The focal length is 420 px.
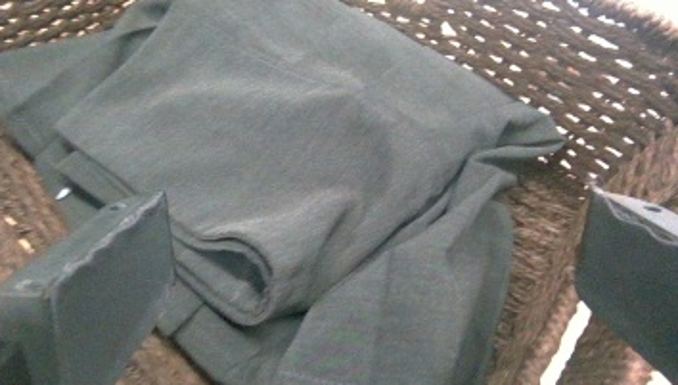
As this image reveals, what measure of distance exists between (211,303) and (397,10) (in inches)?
8.25

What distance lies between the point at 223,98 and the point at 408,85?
10.9cm

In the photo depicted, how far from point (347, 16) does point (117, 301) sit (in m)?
0.242

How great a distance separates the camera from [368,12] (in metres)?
0.278

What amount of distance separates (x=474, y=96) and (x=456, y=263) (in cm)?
10.3

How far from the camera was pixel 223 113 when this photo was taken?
0.241 m

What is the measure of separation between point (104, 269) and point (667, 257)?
9.0cm

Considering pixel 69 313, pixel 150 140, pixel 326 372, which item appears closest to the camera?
pixel 69 313

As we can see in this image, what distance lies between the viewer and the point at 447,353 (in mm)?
165

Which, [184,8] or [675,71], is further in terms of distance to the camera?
[184,8]

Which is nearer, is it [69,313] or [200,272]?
[69,313]

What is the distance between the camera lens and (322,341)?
6.59 inches

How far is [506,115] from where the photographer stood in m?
0.230

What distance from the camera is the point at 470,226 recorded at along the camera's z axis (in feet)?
0.632

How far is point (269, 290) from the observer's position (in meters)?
0.174

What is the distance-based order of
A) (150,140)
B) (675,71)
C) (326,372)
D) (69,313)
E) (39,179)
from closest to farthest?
(69,313), (326,372), (675,71), (150,140), (39,179)

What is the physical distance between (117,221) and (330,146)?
6.57 inches

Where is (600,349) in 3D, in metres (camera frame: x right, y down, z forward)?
(0.080, 0.048, 0.128)

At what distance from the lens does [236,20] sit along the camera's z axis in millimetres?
265

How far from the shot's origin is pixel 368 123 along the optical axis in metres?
0.227

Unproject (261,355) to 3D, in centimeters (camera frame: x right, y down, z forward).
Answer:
(-3.4, 7.1, 18.3)

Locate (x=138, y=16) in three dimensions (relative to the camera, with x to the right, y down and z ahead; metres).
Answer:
(-0.133, -0.118, 0.271)
